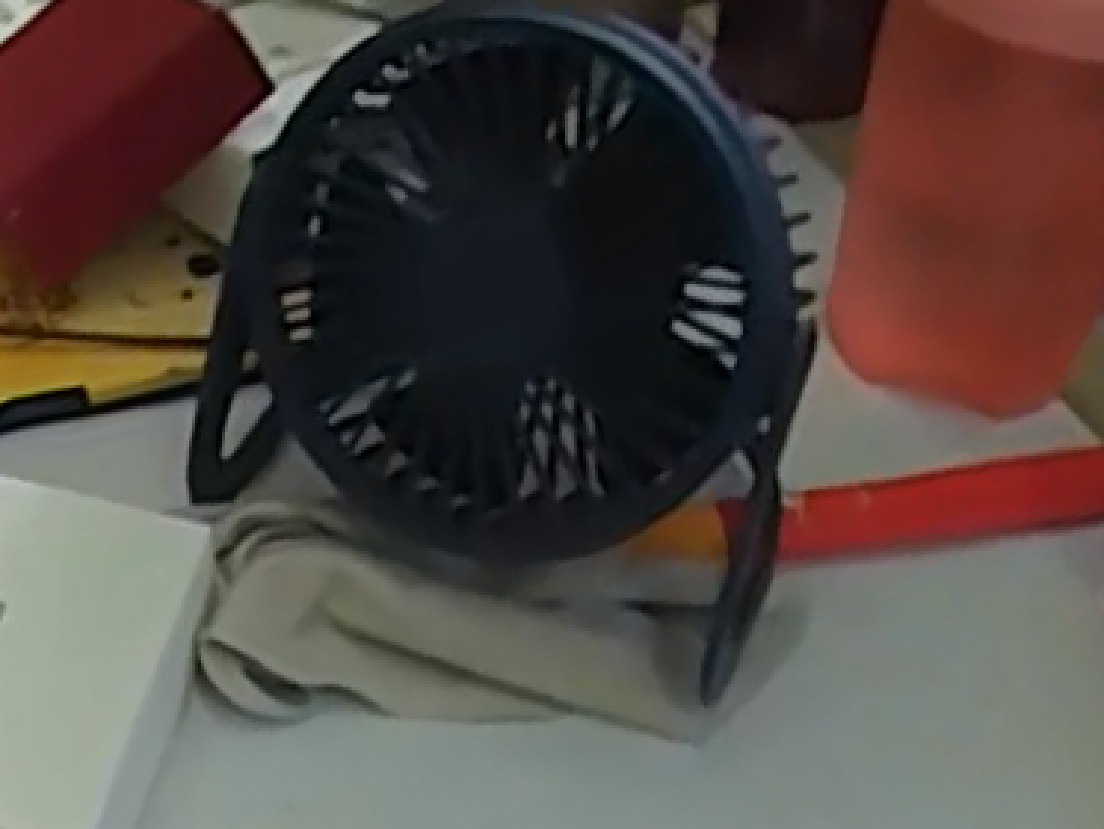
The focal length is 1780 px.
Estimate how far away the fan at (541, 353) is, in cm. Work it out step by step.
Endpoints: (244, 193), (798, 411)
Physical span ≈ 14.4 cm
Span in the image = √((798 − 244)² + (411 − 193)²) = 595 px
Distance = focal length × physical span ÷ span in the image = 1780 × 14.4 ÷ 595 = 43.1 cm
